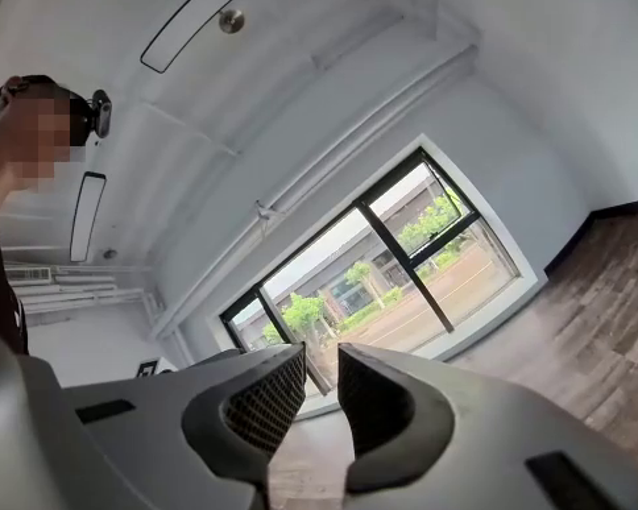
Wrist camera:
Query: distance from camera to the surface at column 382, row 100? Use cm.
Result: Approximately 119 cm.
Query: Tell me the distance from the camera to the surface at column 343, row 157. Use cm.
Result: Approximately 156 cm.
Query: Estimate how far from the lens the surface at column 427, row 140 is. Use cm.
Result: Approximately 152 cm.
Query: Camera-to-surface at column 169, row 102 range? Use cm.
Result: Approximately 129 cm.
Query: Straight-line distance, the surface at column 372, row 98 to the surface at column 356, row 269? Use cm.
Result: Approximately 161 cm.
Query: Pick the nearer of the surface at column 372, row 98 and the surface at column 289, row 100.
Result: The surface at column 372, row 98.
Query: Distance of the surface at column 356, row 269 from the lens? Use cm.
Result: Approximately 214 cm.
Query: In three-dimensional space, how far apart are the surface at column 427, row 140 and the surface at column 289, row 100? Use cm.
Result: Approximately 152 cm.
